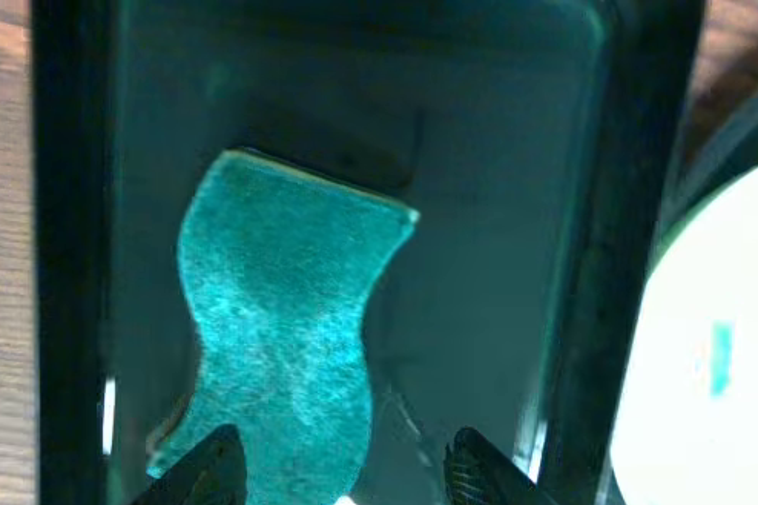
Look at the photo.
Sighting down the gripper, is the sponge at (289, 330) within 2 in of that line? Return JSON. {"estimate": true}
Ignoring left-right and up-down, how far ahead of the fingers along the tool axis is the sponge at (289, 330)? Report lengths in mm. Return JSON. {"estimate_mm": 71}
